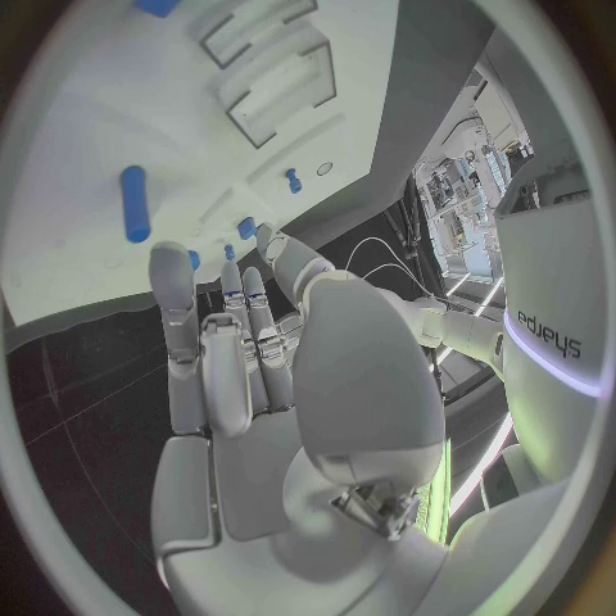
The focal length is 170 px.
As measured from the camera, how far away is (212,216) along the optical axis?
177 millimetres

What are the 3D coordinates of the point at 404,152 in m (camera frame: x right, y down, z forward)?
(0.188, -0.228, 0.236)

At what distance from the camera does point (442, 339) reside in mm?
402

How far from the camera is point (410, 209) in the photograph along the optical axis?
0.61 metres

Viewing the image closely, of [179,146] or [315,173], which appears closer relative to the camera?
[179,146]

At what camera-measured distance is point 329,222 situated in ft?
1.50

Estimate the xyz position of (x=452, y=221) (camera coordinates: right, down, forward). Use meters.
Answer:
(3.092, -1.422, 2.605)

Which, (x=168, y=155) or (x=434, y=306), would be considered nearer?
(x=168, y=155)

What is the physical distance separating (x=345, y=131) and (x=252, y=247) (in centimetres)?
24.2

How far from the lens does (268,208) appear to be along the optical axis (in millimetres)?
227

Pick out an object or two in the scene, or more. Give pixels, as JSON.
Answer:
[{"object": "blue cylinder", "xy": [134, 204]}]

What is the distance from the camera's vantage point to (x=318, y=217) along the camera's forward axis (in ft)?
1.24

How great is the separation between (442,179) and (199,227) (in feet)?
13.51

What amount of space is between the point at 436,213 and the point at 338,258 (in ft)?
11.45

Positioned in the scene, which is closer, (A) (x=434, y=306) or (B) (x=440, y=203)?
(A) (x=434, y=306)

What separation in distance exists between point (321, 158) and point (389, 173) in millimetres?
234

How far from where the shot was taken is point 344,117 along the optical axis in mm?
127

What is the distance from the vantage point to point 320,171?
197 mm
